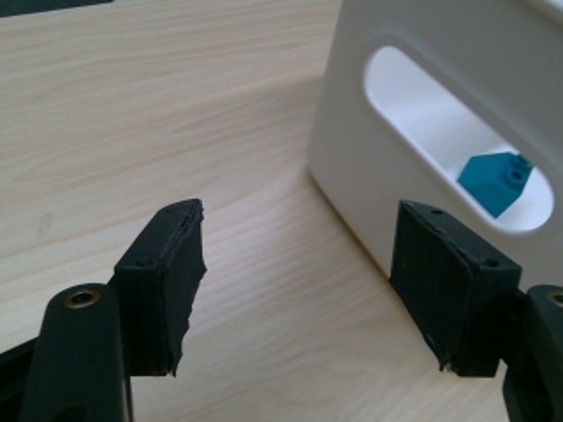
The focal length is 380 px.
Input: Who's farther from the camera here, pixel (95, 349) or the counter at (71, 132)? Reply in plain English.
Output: The counter at (71, 132), by depth.
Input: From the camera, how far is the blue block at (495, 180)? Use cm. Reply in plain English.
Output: About 22.2 centimeters from the camera.
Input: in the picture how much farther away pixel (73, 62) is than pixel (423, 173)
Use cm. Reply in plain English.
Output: Approximately 13.0 centimeters.
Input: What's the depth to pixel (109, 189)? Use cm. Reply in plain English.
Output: Somewhere near 21.9 centimeters.
